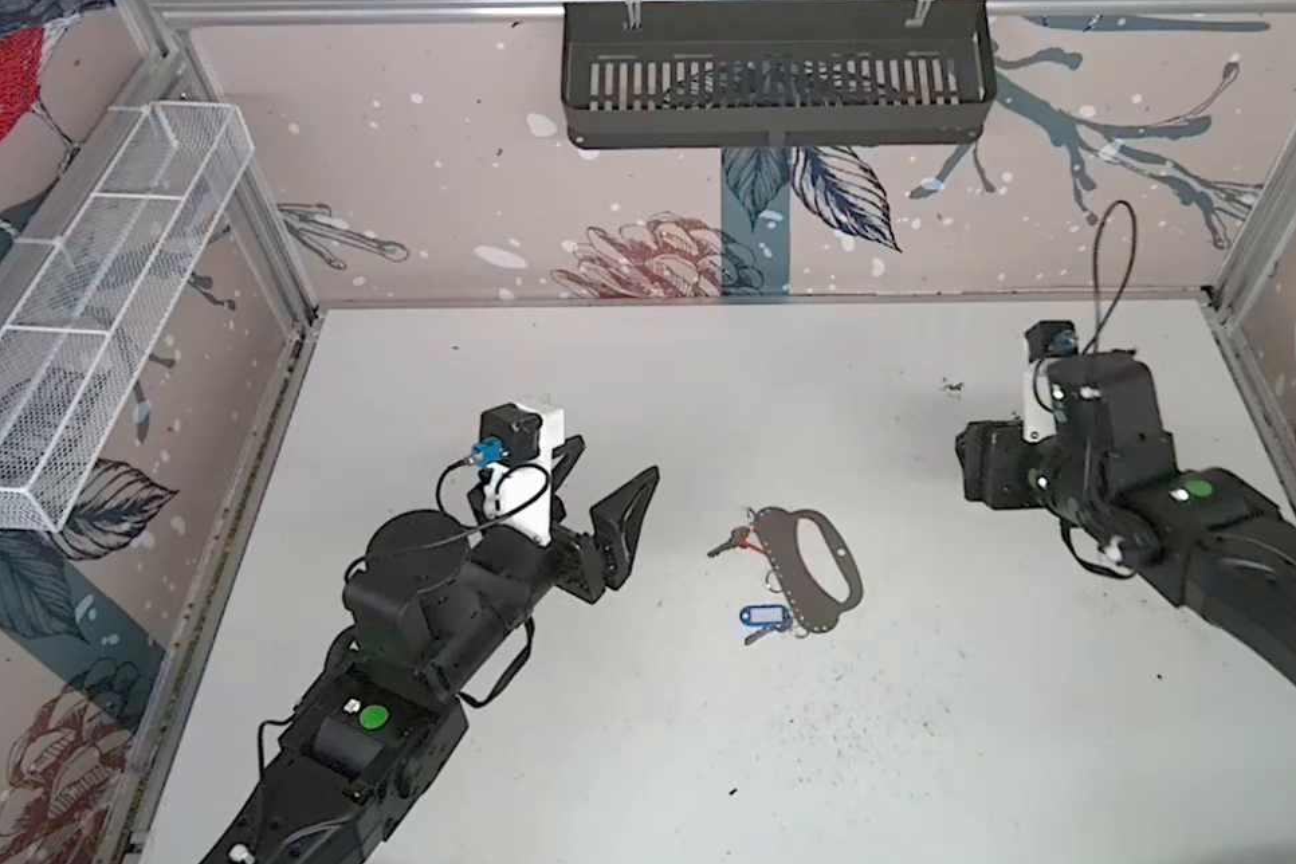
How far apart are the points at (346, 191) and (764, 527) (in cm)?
64.5
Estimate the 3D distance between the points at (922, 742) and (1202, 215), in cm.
74.2
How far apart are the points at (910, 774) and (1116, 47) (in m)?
0.766
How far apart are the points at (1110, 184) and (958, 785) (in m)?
0.716
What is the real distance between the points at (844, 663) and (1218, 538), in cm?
43.7
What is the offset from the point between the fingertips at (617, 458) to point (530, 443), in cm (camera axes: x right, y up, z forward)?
-4.2, 1.8, -12.1
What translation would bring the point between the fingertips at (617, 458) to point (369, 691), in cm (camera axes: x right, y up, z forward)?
-13.0, -12.6, -15.5
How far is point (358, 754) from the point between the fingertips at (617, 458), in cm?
27.1
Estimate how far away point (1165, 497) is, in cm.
60.3
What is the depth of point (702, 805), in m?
0.859
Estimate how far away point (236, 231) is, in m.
1.170
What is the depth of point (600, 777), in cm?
86.9
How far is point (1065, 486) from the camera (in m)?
0.695
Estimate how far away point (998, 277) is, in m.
1.275
